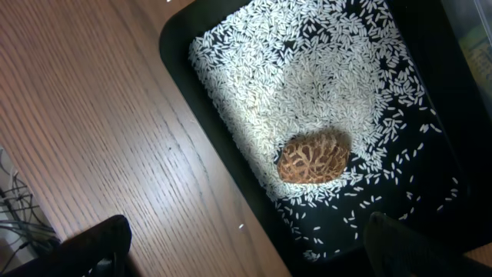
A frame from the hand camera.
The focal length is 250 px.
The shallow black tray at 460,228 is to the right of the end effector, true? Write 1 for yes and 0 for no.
1
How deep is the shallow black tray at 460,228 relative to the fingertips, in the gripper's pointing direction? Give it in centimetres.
The fingertips would come level with the shallow black tray at 460,228 after a forward move of 9 cm.
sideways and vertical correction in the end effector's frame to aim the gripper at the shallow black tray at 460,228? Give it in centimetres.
The sideways and vertical offset from the gripper's axis to the shallow black tray at 460,228 is 19 cm to the right and 10 cm down.
